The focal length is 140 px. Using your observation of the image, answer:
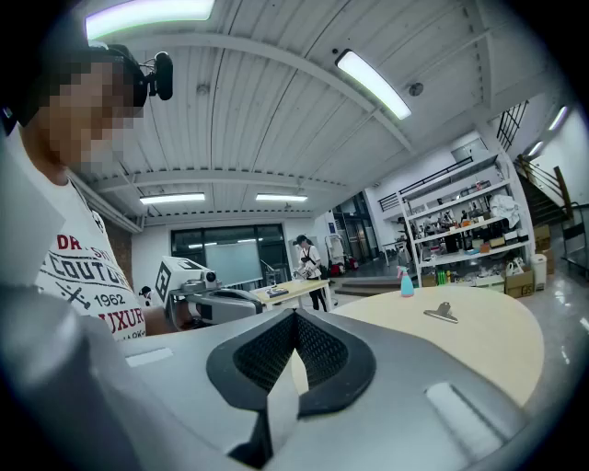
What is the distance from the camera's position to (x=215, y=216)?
3316 millimetres

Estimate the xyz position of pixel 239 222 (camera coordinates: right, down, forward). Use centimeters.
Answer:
(-153.2, -36.5, 367.1)

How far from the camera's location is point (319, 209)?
4230 millimetres

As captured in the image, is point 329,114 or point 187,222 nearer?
point 329,114

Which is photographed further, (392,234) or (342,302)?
(392,234)

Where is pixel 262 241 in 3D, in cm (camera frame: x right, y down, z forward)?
(-94.4, 17.7, 396.1)

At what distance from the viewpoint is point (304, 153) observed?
78.91 inches

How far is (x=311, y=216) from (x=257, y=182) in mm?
2525

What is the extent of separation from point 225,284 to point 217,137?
3277mm

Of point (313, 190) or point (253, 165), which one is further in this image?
point (313, 190)

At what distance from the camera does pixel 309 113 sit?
1.33 metres

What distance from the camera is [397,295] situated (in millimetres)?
721

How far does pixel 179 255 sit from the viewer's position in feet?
9.65

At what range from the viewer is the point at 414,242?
5.884ft

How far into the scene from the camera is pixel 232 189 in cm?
254.0

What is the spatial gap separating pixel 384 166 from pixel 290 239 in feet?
9.90

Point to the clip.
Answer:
[443, 315]

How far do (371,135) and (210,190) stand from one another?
2.98 metres
